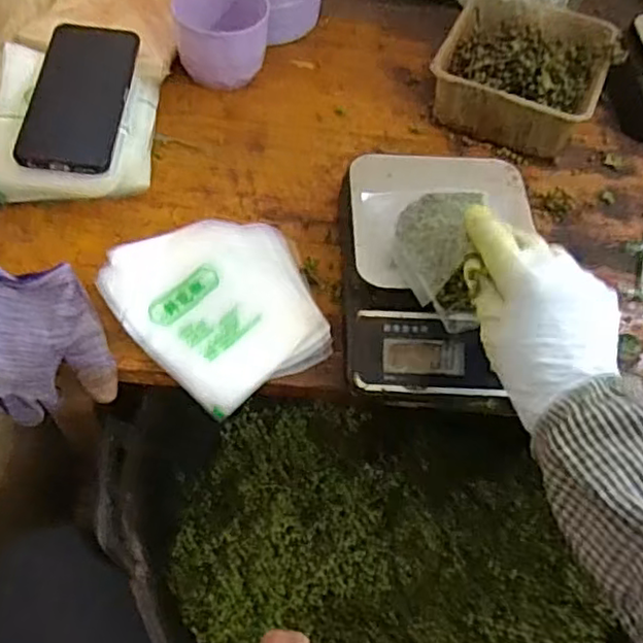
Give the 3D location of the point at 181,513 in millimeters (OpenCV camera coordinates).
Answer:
(-135, 185, 634)

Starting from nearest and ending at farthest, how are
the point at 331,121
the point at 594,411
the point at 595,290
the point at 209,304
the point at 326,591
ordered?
the point at 594,411, the point at 595,290, the point at 209,304, the point at 326,591, the point at 331,121

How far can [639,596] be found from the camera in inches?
12.49

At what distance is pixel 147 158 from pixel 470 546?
47.6 cm

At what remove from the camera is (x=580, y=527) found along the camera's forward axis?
1.127 ft

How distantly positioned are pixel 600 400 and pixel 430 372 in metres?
0.159

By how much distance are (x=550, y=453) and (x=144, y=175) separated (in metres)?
0.419

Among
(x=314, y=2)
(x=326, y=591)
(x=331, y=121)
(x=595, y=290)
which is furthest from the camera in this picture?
(x=314, y=2)

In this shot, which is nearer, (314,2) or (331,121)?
(331,121)

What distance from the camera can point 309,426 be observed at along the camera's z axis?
0.781m

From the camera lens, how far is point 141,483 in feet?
1.954

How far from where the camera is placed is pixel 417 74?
74.3cm

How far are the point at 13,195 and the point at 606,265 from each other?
1.669 ft

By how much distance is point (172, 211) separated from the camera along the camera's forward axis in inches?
23.47

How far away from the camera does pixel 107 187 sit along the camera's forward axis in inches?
21.96

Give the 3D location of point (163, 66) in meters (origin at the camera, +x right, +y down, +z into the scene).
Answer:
(-0.150, -0.241, 0.646)

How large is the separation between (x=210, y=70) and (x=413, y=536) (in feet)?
1.656

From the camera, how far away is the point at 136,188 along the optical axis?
22.90 inches

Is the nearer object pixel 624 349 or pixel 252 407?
pixel 624 349

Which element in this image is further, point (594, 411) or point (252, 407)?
point (252, 407)

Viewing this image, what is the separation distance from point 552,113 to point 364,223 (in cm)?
24.1

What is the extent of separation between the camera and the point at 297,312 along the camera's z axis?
0.517 meters

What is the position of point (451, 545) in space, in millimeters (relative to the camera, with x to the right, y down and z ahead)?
(128, 221, 656)
